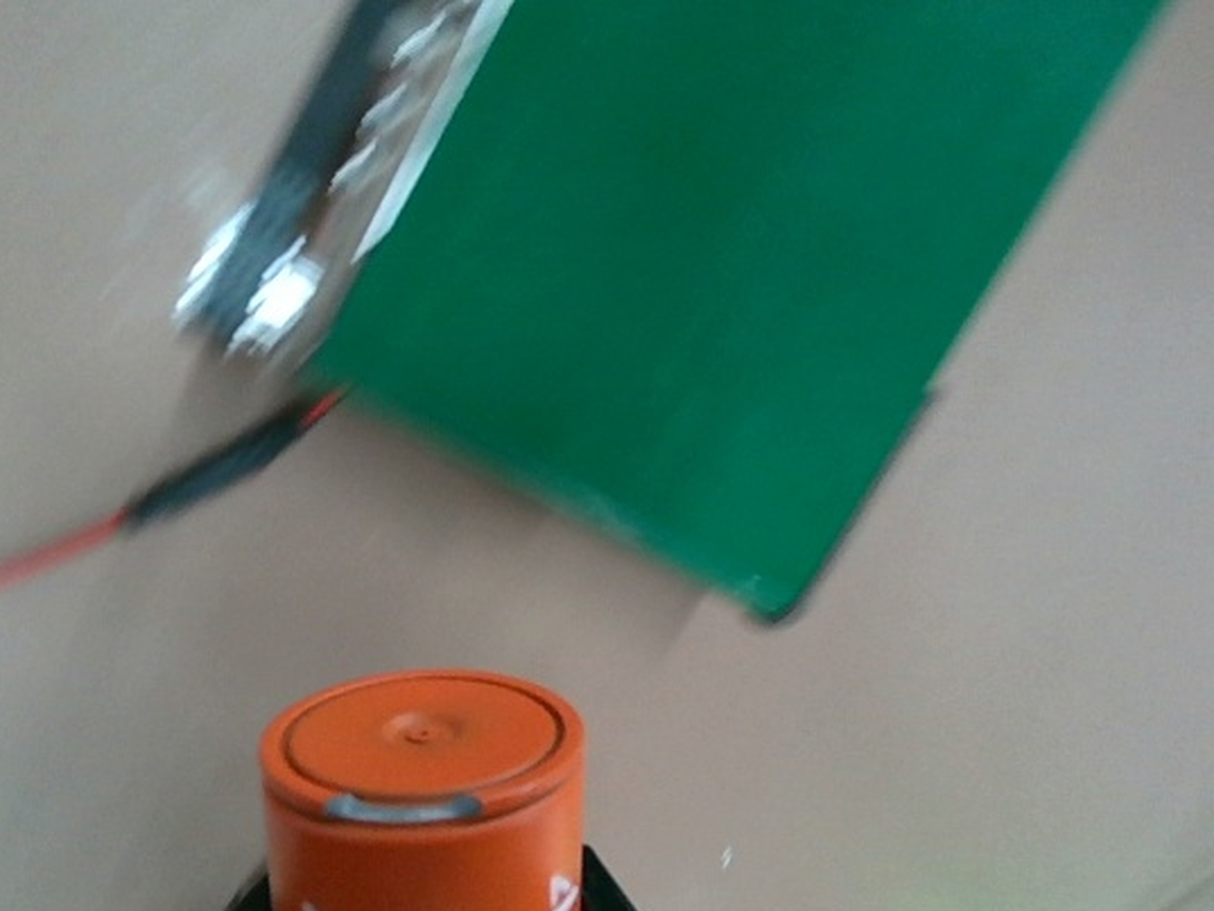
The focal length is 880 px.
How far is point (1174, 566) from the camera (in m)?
0.395
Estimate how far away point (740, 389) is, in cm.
22.1
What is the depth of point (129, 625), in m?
0.263
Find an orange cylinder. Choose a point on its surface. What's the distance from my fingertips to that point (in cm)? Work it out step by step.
Where the fingertips would meet: pixel (442, 883), depth: about 16.4 cm
Orange cylinder: pixel (423, 790), depth: about 10.5 cm
Forward = object depth - fingertip depth = 10.5 - 16.4 = -5.9 cm
Right of the fingertips: about 0.1 cm
Down from the fingertips: about -3.4 cm
Straight-line distance = sqrt(forward^2 + right^2 + down^2) = sqrt((-5.9)^2 + 0.1^2 + (-3.4)^2) = 6.8 cm
